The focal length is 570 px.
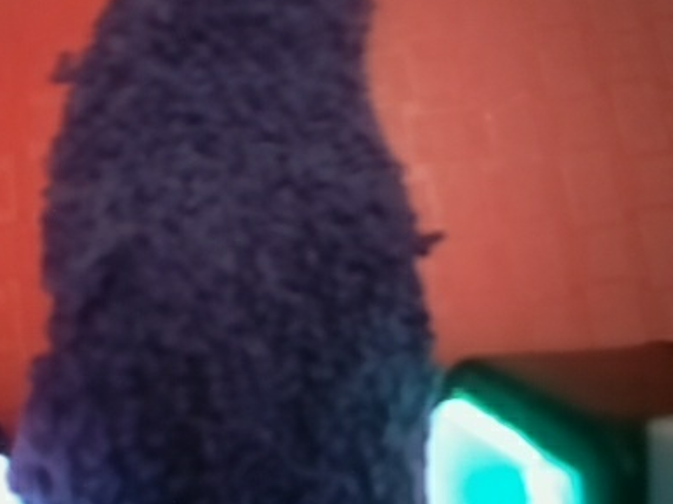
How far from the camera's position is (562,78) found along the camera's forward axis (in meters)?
0.110

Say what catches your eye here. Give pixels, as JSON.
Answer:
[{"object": "cloth", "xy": [229, 305]}]

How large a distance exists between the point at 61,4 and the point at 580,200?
0.100 metres

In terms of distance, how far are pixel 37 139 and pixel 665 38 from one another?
4.62 inches

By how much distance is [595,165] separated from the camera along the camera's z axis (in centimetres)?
10.9

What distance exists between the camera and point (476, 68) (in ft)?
0.352

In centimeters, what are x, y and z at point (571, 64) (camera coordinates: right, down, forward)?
(4.3, -3.4, 11.0)

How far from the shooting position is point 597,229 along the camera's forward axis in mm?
107

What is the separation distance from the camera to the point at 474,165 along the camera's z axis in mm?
105

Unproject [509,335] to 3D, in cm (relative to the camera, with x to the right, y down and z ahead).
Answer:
(2.8, 1.4, 9.9)

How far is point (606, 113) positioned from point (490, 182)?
0.026 meters

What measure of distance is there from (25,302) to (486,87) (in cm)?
9.0

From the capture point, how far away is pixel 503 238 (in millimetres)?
103

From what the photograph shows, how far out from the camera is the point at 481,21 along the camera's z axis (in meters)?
0.109

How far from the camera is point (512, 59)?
10.9 cm
